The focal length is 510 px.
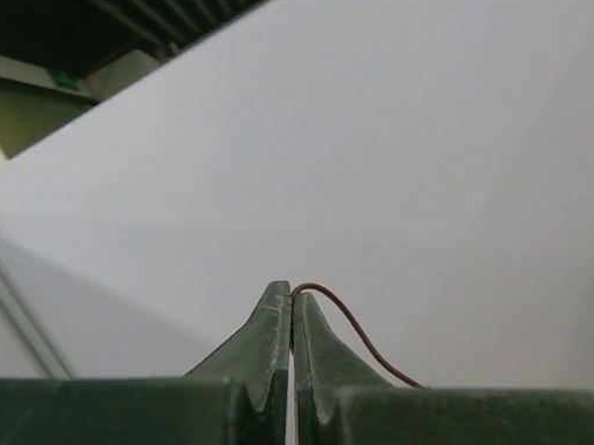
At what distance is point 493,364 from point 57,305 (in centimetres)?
61.3

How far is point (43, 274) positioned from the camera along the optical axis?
68.8 centimetres

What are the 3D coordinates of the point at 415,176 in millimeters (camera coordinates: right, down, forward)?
(157, -61, 673)

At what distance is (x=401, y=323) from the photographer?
2.294ft

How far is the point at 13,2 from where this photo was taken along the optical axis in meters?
2.644

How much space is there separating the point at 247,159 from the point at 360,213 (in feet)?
0.544

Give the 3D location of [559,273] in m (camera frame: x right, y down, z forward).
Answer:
(0.356, 0.069, 0.682)

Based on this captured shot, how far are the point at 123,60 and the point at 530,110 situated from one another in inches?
133.12

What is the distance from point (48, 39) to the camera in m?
2.978

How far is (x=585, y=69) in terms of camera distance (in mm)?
649

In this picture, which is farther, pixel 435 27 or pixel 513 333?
pixel 513 333

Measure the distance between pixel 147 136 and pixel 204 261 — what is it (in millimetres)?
183

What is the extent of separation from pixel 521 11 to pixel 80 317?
0.714m

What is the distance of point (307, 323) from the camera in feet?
0.364

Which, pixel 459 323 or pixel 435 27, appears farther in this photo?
pixel 459 323

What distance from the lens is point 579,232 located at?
674 mm

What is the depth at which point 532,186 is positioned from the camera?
0.670m

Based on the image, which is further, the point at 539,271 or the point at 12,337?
the point at 539,271

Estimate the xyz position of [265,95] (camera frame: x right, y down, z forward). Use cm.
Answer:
(-4.1, -16.5, 66.0)

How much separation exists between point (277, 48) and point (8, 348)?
0.498 metres

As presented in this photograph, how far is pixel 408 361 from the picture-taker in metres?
0.706
